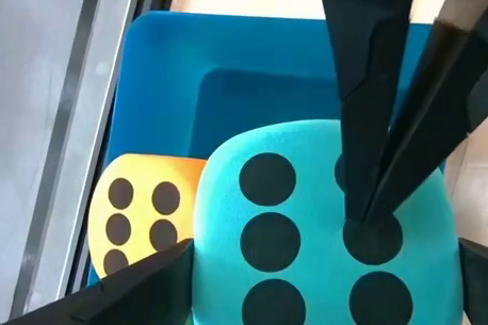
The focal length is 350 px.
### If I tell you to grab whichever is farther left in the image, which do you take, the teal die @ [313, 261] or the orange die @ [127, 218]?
The orange die

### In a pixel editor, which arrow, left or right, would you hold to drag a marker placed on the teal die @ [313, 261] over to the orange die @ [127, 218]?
Left

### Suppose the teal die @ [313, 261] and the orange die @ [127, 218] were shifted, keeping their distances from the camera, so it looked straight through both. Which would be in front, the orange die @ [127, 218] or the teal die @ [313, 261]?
The teal die

